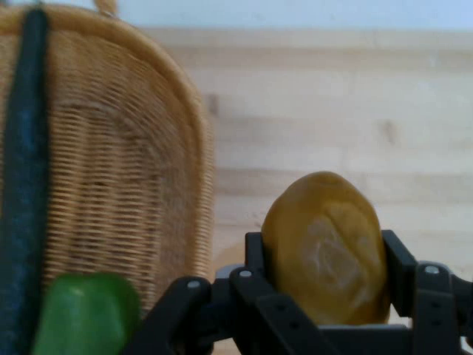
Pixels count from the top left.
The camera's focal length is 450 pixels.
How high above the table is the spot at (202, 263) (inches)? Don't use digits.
three inches
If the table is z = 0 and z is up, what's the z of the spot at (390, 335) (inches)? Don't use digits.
nine inches
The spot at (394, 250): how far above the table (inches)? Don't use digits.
eight inches
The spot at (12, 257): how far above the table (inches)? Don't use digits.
two inches
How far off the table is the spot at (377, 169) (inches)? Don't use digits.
zero inches
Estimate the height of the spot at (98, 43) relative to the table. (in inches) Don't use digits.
two inches
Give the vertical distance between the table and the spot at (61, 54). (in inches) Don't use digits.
two inches
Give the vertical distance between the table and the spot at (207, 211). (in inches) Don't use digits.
three inches
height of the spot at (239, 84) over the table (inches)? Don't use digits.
zero inches
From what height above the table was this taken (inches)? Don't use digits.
fourteen inches
